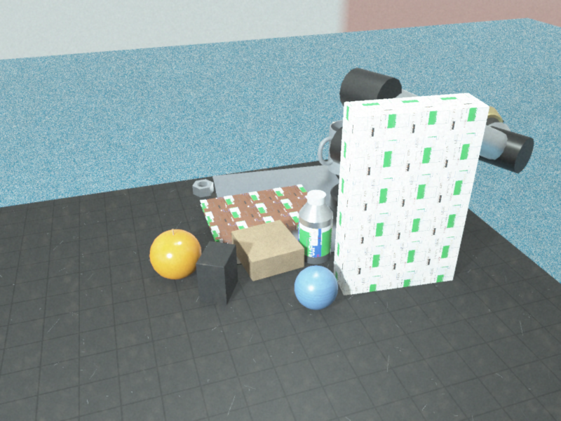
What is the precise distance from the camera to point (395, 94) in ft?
3.117

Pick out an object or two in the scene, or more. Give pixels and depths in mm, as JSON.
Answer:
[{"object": "box", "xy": [268, 250], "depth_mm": 877}, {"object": "bottle", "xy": [315, 228], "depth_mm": 872}, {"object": "ball", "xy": [315, 288], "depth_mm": 775}]

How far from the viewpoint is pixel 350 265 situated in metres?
0.813

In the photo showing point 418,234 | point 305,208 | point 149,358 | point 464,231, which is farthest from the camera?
point 464,231

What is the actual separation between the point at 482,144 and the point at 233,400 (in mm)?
697

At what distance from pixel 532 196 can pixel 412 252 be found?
206.6 centimetres

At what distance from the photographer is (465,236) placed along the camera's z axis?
0.985 meters

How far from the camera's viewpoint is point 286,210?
3.432 ft

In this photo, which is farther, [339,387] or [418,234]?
[418,234]

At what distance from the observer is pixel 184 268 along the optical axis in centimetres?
84.3

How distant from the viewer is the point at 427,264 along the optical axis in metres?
0.845

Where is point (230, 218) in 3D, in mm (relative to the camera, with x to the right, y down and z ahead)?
(-97, 16, 1020)

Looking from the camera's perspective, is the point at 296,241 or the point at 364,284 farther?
the point at 296,241

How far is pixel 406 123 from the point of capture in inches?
27.81

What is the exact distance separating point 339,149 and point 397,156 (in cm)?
27.5

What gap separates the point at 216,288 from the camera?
2.652ft

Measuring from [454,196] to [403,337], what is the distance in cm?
22.1

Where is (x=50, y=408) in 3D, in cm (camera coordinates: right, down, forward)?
(-28.8, 24.7, 66.0)
